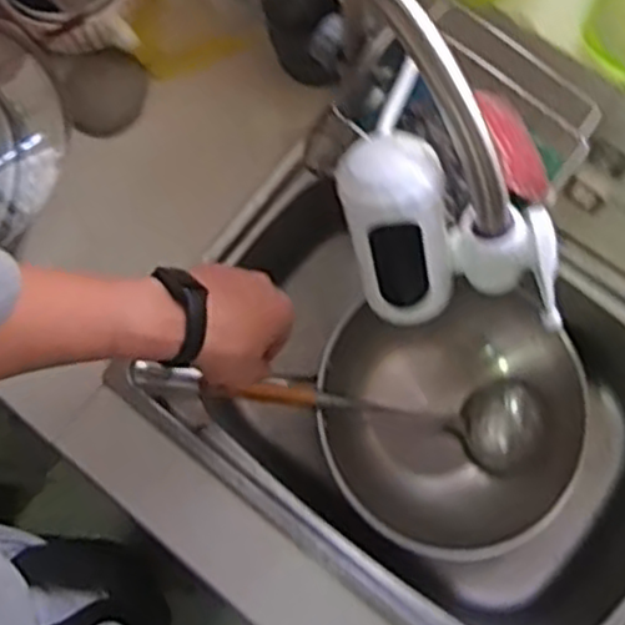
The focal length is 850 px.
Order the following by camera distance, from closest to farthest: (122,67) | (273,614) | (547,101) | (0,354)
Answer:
(0,354)
(547,101)
(273,614)
(122,67)

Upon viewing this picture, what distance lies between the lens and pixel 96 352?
1.879 feet

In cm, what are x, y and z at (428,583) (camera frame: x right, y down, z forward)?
(13.4, 30.9, 102.2)

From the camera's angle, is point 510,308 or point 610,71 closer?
point 610,71

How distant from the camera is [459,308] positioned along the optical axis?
3.205 feet

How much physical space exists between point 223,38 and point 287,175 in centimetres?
16.6

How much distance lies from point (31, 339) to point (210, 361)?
0.410 ft

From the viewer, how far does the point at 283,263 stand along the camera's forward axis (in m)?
1.04

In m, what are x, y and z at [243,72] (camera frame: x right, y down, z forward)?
(-0.074, -0.260, 0.902)

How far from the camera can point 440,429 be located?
3.330 feet

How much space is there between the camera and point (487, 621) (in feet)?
3.15

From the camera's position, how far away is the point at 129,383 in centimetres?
84.7

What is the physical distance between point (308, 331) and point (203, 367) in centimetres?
43.3

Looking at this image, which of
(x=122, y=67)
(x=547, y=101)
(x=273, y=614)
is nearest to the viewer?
(x=547, y=101)

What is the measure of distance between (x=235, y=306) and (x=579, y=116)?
0.32 metres

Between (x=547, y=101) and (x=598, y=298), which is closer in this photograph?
(x=547, y=101)

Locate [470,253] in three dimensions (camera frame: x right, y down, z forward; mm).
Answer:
(110, -42, 593)

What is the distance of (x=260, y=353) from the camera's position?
64.7cm

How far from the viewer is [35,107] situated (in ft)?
3.00

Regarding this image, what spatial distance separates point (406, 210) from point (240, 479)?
0.42 m

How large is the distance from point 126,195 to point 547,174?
1.471ft

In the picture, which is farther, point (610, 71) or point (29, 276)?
point (610, 71)

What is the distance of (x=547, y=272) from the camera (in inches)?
22.57
